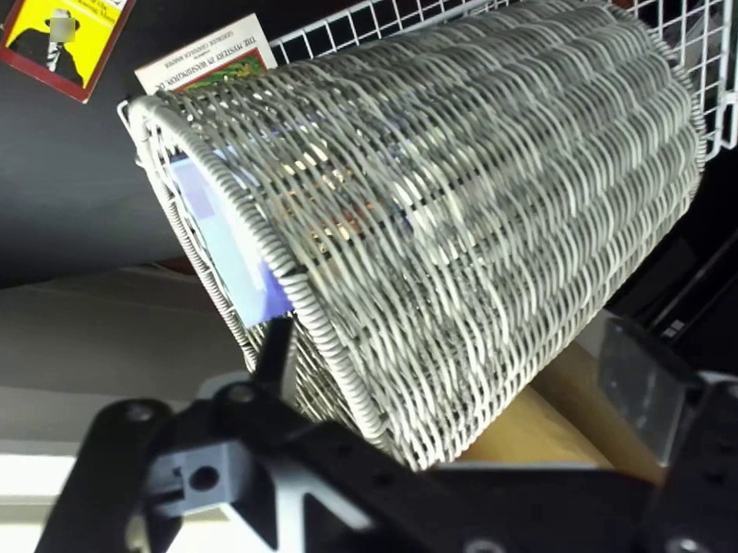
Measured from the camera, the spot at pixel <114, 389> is 846 millimetres away.
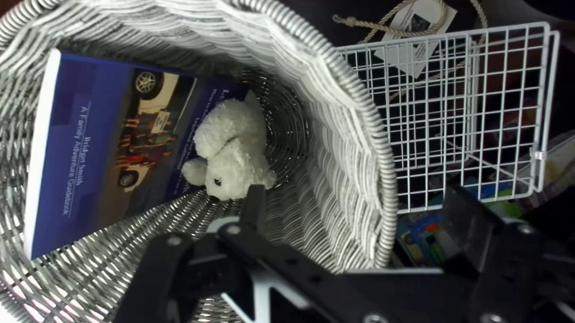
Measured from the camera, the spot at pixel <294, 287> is 82 millimetres away.
